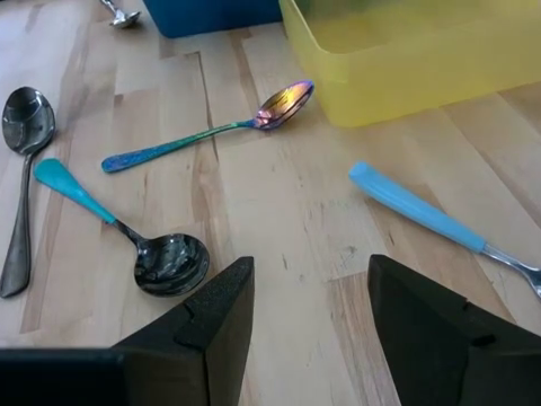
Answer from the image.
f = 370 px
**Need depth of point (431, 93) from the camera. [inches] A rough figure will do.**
10

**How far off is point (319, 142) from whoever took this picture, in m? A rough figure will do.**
0.27

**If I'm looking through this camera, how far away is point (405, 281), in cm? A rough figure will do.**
8

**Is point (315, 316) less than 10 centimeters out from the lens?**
No.

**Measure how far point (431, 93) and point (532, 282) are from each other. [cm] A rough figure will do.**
15

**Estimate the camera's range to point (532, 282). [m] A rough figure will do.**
0.18

